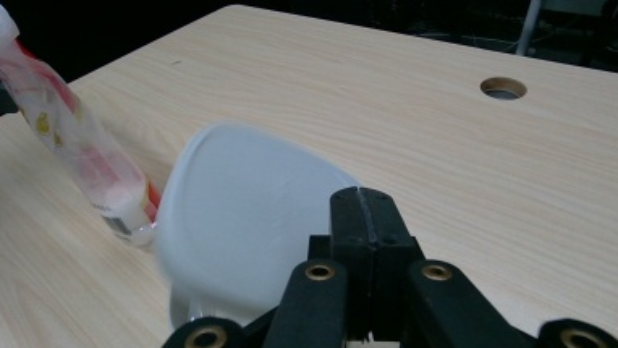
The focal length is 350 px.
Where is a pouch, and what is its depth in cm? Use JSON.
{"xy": [65, 138], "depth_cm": 22.0}
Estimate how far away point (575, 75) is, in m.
0.405
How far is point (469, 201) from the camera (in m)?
0.294
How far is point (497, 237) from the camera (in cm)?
26.8
